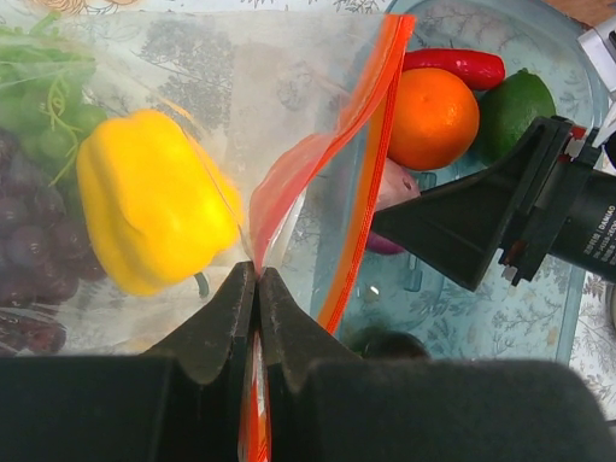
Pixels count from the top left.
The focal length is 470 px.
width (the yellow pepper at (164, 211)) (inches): 3.5
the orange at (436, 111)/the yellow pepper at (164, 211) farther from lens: orange
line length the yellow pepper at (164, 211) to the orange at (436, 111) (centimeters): 20.7
